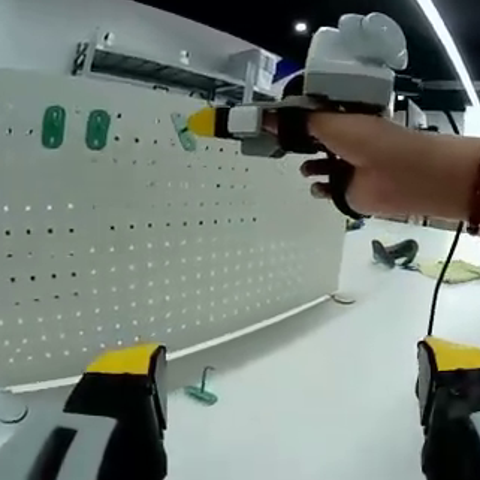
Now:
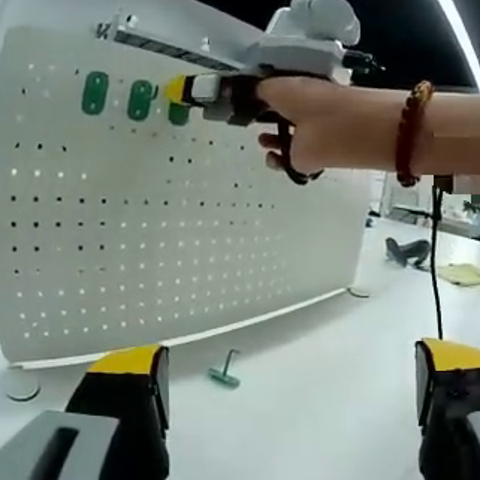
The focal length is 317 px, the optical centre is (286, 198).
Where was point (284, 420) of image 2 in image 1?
[261, 434]
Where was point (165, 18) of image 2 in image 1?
[143, 34]
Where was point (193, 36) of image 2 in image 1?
[171, 50]
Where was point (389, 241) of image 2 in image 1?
[375, 243]
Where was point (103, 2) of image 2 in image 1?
[81, 21]
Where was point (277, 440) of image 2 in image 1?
[252, 454]
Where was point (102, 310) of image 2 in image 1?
[80, 333]
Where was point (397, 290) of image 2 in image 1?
[384, 293]
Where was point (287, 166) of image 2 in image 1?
moved
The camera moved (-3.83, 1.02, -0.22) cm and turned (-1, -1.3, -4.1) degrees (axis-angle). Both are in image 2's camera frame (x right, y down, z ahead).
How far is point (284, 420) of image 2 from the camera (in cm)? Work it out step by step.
Same point in image 1: (261, 434)
Lens distortion: too large to triangulate
Depth ≈ 28.6 cm
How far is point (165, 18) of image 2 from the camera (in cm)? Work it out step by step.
Same point in image 1: (143, 34)
Lens distortion: too large to triangulate
Depth ≈ 250.0 cm
